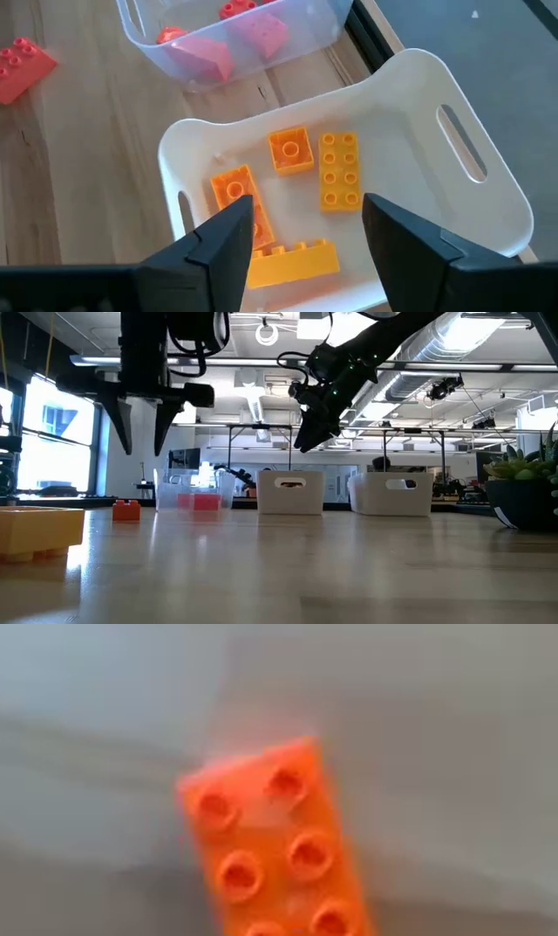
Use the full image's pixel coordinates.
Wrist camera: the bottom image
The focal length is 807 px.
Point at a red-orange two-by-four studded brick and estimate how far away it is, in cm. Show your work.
Location: (286, 887)
Opposite edges: (219, 915), (359, 871)
Size in the image = sqrt((359 - 219)**2 + (915 - 871)**2) = 147 px
Actual size ~ 3.1 cm
Depth = focal length * actual size / size in the image = 807 * 3.1 / 147 = 17.0 cm
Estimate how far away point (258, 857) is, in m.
0.172
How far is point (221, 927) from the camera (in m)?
0.191
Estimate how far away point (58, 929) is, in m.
0.190
